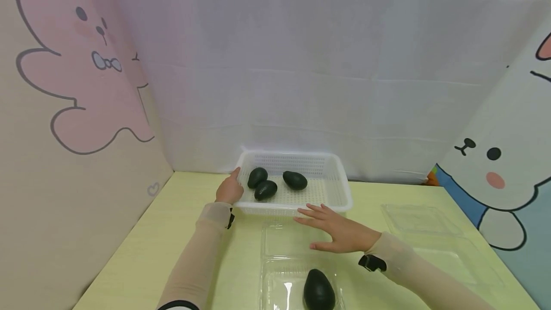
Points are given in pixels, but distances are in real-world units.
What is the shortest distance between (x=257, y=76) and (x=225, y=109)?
15.2 centimetres

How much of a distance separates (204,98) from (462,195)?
0.874m

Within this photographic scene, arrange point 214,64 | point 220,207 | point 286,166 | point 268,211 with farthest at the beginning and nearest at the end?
point 286,166 → point 268,211 → point 214,64 → point 220,207

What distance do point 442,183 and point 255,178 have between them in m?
0.654

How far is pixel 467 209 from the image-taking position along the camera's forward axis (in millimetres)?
633

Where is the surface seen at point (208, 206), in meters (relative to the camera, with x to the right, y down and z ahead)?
(-0.162, 0.138, 0.491)

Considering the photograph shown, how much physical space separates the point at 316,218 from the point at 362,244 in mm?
105

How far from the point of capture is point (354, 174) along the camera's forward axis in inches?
29.70

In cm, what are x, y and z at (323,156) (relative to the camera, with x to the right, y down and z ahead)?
(16.5, 0.8, 71.8)

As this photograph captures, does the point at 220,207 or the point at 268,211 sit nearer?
the point at 220,207

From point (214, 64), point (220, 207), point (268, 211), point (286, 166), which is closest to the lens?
point (220, 207)

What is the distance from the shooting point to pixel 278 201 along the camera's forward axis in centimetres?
66.0

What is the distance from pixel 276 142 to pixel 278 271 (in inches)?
16.29

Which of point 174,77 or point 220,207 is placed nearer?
point 220,207

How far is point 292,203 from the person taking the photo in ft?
2.162

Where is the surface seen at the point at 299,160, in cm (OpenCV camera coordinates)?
(8.3, 2.4, 73.4)

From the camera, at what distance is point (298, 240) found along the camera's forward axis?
0.557 metres

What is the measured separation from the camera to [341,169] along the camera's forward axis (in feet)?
2.131

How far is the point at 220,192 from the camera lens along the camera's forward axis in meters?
0.549

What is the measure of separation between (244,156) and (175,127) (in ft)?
0.842

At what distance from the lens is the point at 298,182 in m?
0.692

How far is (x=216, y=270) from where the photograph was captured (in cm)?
47.8
